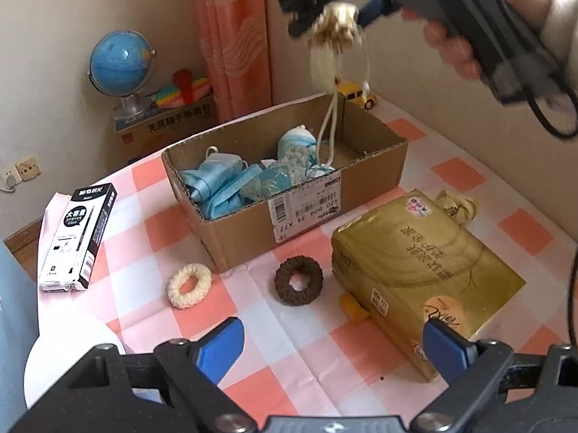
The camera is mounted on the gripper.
Q1. Which do you think is wider in real life, the brown scrunchie at <292, 297> or the gold tissue pack?
Options: the gold tissue pack | the brown scrunchie
A1. the gold tissue pack

Q2. For the brown scrunchie at <292, 297> to reach the cardboard box at <364, 162>, which vertical direction in the image does it need to move?
Options: down | up
A2. up

Q3. If the cardboard box at <364, 162> were picked up and set down at the cream scrunchie at <196, 270>, which way would it have moved across the image: left or right?
Options: left | right
A3. left

Q4. Work out the camera-relative left/right, up/down and forward/back move that takes the gold tissue pack at <407, 262> to the spot where the brown scrunchie at <292, 297> is.
Options: right 9 cm / up 3 cm / forward 4 cm | left 9 cm / down 3 cm / forward 4 cm | left 9 cm / up 3 cm / forward 4 cm | right 9 cm / down 3 cm / forward 4 cm
A4. left 9 cm / down 3 cm / forward 4 cm

